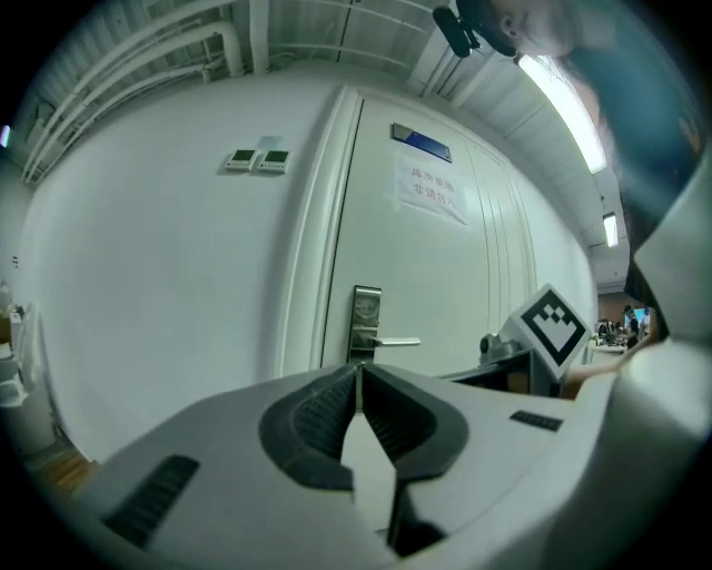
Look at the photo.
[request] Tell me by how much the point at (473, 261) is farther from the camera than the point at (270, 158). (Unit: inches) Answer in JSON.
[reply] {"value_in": 4.6}
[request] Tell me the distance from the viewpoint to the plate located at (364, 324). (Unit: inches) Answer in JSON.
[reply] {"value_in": 15.9}
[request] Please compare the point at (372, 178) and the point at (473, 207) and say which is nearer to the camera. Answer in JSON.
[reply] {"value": "point at (372, 178)"}
